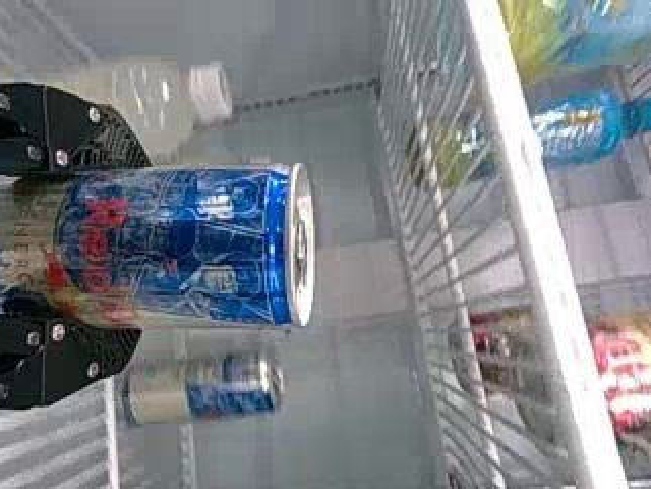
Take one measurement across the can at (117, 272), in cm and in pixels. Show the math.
Real size ≈ 4.8 cm
Edge pixels: (116, 172), (119, 327)
Size in the image = √((119 - 116)² + (327 - 172)²) = 155 px
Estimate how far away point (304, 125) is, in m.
0.564
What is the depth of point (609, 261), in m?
0.472
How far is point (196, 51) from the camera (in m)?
0.444
